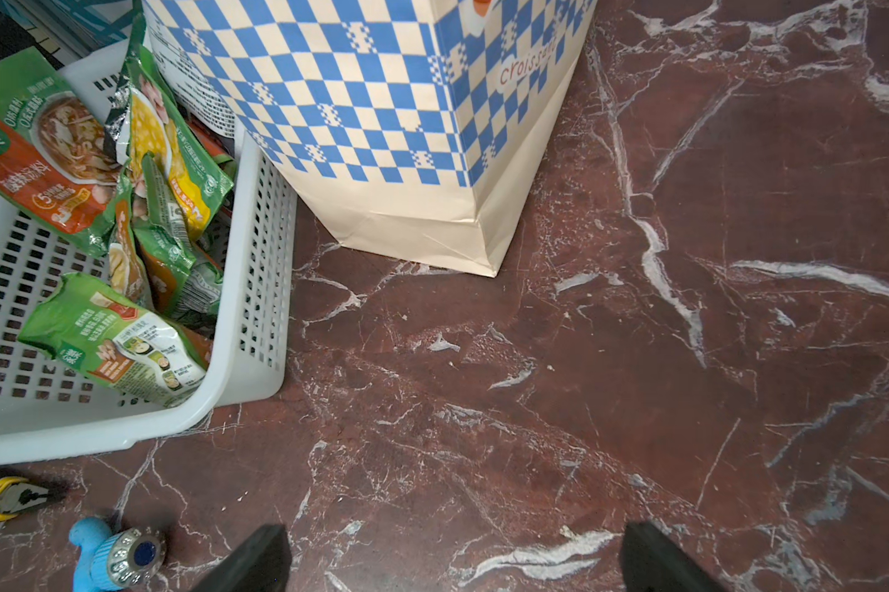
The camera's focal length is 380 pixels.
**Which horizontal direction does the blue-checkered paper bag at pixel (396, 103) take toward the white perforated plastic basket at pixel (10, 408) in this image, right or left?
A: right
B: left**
B

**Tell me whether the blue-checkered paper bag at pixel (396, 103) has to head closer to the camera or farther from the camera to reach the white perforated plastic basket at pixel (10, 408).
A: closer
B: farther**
B

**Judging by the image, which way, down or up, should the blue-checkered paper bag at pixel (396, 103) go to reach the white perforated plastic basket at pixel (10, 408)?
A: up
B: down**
B

